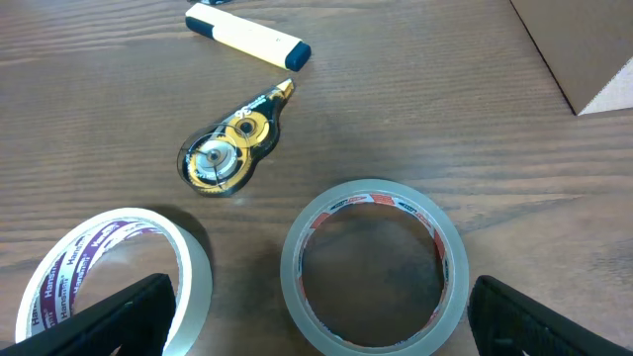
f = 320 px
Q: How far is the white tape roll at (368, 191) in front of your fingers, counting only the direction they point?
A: 3.5 inches
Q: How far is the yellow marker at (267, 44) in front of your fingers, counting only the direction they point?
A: 7.6 inches
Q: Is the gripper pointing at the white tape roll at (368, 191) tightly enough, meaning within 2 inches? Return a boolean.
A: True
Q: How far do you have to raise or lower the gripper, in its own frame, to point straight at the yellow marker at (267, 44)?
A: 2.2 inches up
